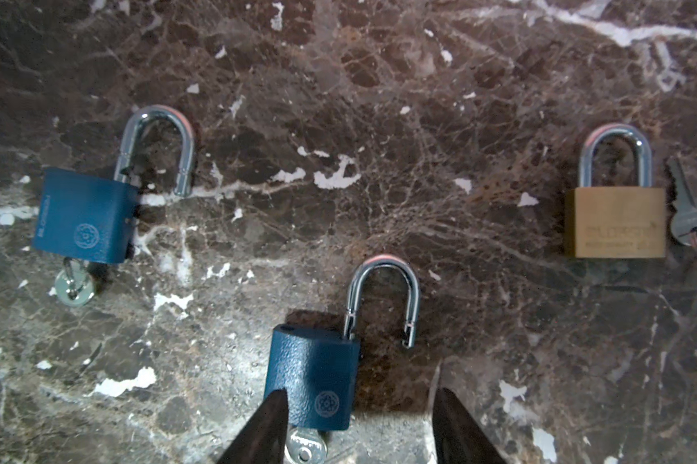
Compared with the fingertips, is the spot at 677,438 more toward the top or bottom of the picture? bottom
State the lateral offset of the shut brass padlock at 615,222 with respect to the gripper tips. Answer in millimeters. right by 104 millimeters
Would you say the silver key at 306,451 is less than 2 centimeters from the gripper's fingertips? no
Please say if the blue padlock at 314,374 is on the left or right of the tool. left
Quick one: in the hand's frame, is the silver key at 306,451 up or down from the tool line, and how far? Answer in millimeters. down by 42 millimeters
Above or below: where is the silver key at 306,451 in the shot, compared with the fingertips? below
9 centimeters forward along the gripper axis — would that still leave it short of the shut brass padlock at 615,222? no
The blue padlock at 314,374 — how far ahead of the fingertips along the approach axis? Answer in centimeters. ~1.7 centimeters
